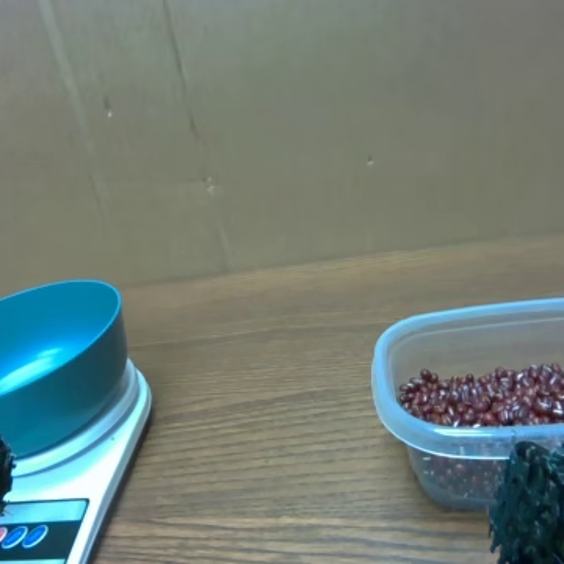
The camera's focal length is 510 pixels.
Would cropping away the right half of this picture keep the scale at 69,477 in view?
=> yes
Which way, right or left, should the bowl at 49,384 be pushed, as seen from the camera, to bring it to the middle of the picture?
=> right
